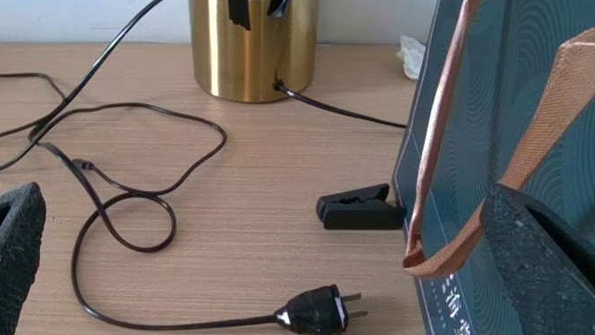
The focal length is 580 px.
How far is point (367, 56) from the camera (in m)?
0.601
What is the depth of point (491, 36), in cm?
27.8
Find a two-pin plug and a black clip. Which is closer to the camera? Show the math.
Two-pin plug: at (314, 312), depth ~ 36.5 cm
Black clip: at (360, 209), depth ~ 42.9 cm
Comparison: 36.5 < 42.9
Closer to the camera: two-pin plug
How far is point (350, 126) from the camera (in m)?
0.524
